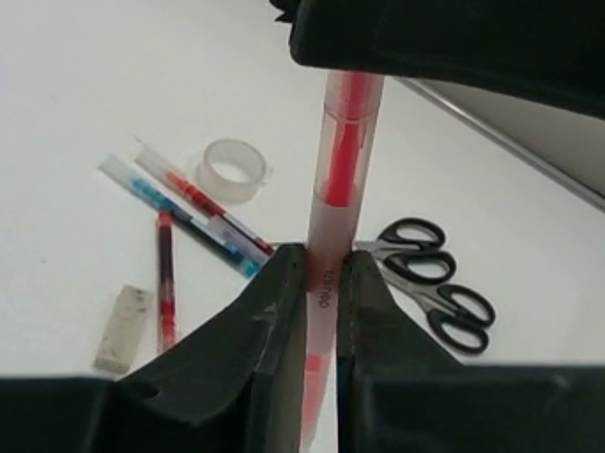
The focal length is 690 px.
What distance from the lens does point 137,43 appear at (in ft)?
2.028

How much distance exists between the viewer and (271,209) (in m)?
0.545

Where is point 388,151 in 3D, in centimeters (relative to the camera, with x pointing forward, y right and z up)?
(63.7, 8.0, 7.0)

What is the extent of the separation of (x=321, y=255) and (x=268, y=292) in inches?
1.17

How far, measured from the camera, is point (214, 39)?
657 millimetres

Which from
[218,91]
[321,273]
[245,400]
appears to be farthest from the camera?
[218,91]

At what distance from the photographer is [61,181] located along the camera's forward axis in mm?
498

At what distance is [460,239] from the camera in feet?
1.945

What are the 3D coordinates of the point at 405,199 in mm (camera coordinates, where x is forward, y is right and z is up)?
(604, 91, 24)

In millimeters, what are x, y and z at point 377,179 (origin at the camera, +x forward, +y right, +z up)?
(607, 67, 42)

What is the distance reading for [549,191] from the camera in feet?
2.227

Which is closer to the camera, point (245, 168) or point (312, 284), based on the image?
point (312, 284)

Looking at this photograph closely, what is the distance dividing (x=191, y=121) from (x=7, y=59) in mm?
150

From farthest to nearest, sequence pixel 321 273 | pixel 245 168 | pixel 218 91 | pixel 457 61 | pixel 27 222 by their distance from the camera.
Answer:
pixel 218 91
pixel 245 168
pixel 27 222
pixel 321 273
pixel 457 61

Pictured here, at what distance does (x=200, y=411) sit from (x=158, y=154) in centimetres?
49.2

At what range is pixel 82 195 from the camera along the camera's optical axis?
1.627 feet

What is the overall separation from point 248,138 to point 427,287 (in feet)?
0.634

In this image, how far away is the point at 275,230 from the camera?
0.533 m

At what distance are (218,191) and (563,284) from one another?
31.2 cm

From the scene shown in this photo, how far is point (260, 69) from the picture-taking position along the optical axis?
65.2 cm

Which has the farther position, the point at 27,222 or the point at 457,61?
the point at 27,222

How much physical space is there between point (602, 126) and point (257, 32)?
393mm
